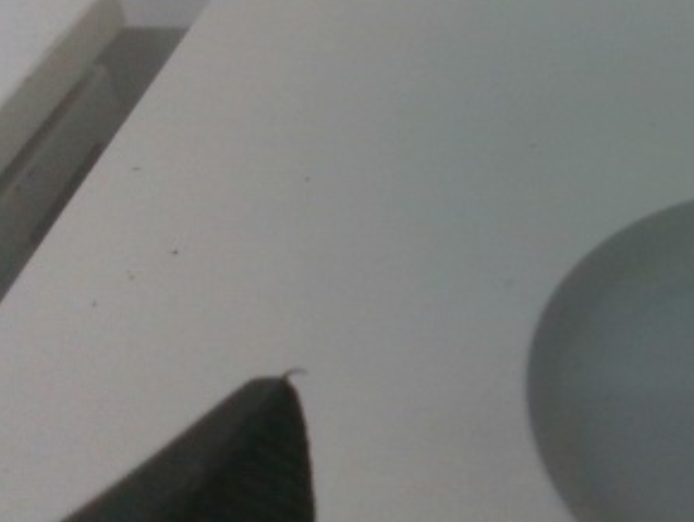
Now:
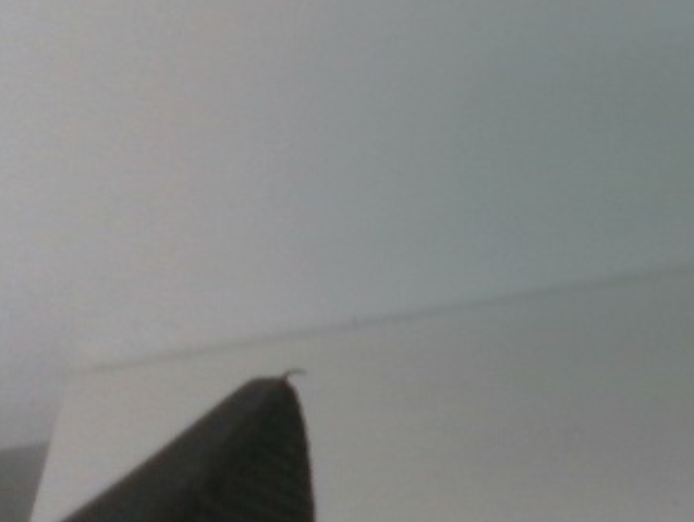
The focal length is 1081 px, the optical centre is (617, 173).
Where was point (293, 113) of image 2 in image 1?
out of view
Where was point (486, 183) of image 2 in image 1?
out of view
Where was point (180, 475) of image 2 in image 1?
on the gripper
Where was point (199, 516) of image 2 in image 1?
on the gripper
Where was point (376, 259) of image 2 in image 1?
out of view
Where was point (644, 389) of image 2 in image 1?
out of view
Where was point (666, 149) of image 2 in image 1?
out of view
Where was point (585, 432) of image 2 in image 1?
out of view
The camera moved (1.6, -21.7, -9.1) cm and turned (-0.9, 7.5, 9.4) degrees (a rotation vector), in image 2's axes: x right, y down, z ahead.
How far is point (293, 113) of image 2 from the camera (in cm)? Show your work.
Same point in image 1: out of view, so can't triangulate
Estimated depth ≈ 60.0 cm
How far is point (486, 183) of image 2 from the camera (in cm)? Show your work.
Same point in image 1: out of view, so can't triangulate
Estimated depth ≈ 64.8 cm
